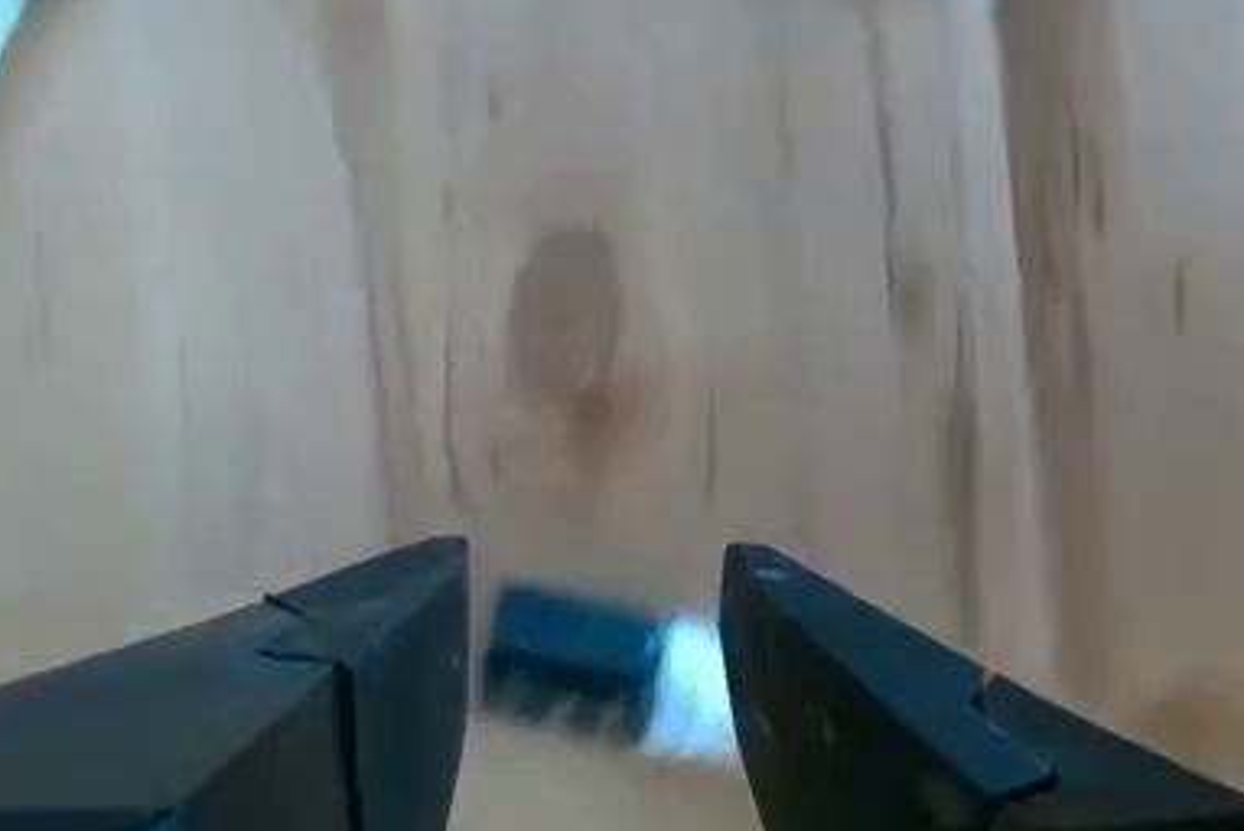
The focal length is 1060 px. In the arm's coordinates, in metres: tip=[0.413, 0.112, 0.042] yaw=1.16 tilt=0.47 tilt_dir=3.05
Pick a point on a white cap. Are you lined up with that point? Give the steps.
White cap: pixel (692, 692)
Going straight down, the gripper lands at: (633, 556)
Error right in the picture ~ 0.007 m
Error up in the picture ~ -0.020 m
Picture right, in the arm's axes = (cos(yaw), sin(yaw)) = (cos(1.16), sin(1.16)) = (0.399, 0.917)
Picture up, in the arm's axes = (-sin(yaw), cos(yaw)) = (-0.917, 0.399)
Move = error right * picture right + error up * picture up = 0.007 * (0.399, 0.917) + (-0.020) * (-0.917, 0.399) = (0.021, -0.002) m
Target = tip + move = (0.413, 0.112) + (0.021, -0.002) = (0.434, 0.110) m
Distance to move = sqrt(0.021**2 + (-0.002)**2) = 0.021 m
Lined up (within 0.02 m)? 0.021 >= 0.02, so no
